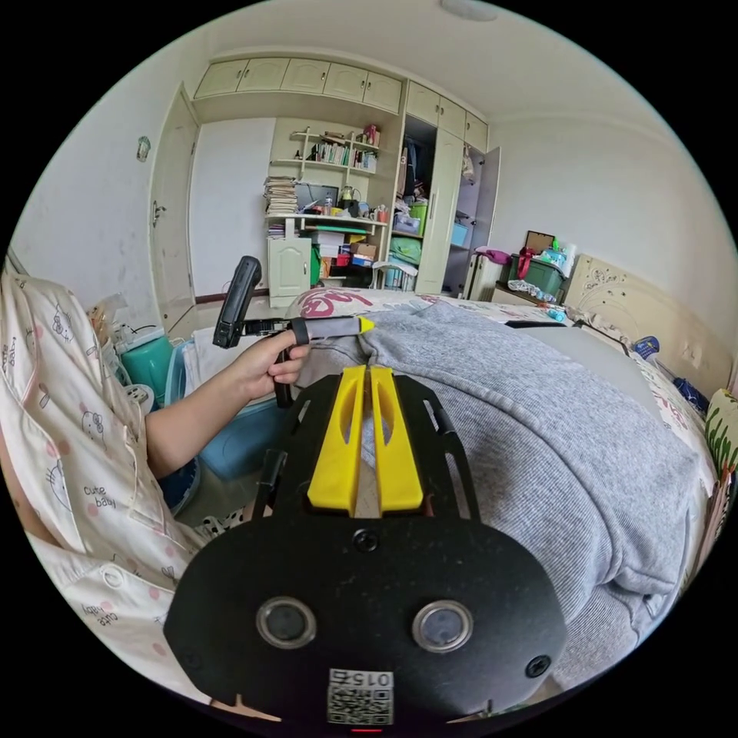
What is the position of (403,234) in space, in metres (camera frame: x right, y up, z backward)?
(0.462, 1.845, -2.519)

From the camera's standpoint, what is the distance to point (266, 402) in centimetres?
56.2

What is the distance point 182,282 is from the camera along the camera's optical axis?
205.0 cm

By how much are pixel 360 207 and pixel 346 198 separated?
0.24 m

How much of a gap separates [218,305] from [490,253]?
12.088 feet

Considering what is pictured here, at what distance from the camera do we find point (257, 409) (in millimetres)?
556

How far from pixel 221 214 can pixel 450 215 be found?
3.24 meters

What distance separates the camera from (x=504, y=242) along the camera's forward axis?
2.42 m

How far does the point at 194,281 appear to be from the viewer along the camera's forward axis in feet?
7.71

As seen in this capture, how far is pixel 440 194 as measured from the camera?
91.24 inches

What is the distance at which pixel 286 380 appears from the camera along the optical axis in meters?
0.30

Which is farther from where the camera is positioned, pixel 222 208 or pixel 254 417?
pixel 222 208

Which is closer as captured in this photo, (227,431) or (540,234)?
(227,431)

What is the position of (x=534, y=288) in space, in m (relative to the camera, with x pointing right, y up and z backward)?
(1.777, 0.899, -1.807)

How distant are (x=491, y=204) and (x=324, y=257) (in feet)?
8.71

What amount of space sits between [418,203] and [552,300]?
2150mm

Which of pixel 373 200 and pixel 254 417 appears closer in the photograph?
pixel 254 417

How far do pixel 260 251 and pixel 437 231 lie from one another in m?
2.54

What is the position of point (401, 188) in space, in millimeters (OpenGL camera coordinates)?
(438, 2428, -2229)

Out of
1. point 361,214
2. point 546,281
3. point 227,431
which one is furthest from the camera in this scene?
point 361,214

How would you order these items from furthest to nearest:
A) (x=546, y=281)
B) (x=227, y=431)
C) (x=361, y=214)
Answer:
(x=361, y=214), (x=546, y=281), (x=227, y=431)

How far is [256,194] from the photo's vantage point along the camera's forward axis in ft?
6.81

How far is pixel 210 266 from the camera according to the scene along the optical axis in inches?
93.06
